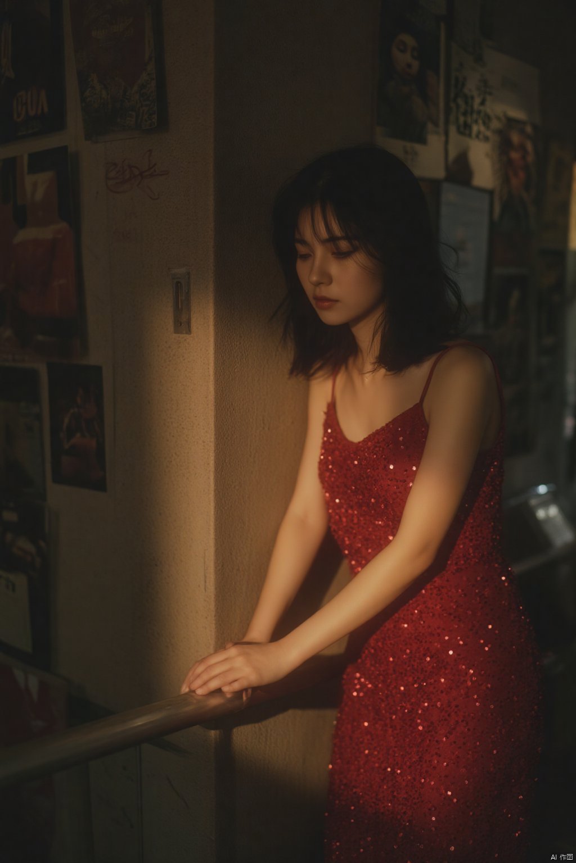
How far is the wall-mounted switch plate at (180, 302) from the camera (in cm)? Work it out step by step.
Endpoints: (180, 269), (182, 335)
Real size ≈ 10.9 cm
Size in the image = √((182 − 180)² + (335 − 269)²) = 66 px
Focal length ≈ 760 px
Distance from the camera = focal length × real size / size in the image = 760 × 10.9 / 66 = 125.5 cm
